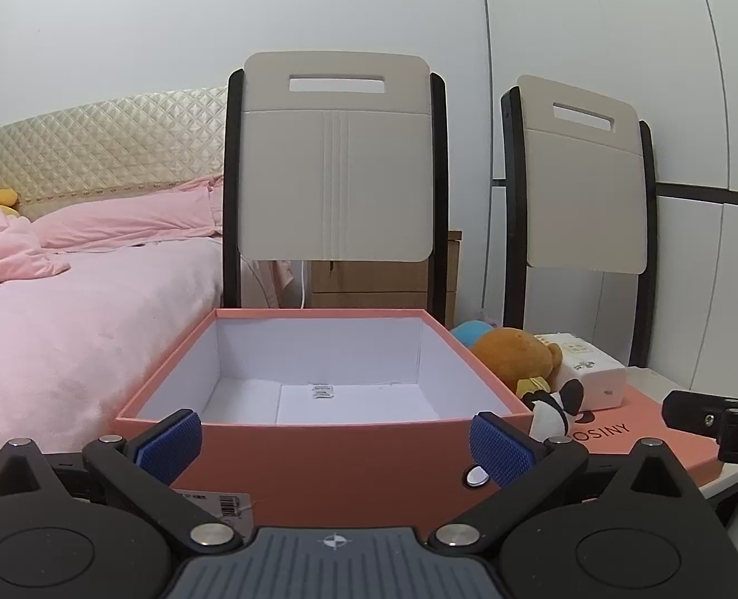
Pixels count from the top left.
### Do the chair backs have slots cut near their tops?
Yes, they do

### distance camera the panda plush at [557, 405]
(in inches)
~14.4 in

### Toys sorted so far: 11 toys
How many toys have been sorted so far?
11 toys

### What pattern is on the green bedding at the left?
The bedding is pink, not green

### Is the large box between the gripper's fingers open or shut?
Open

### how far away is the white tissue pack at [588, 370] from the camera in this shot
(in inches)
~17.6 in

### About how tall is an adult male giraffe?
An adult male giraffe is about 5 to 5.5 metres tall.

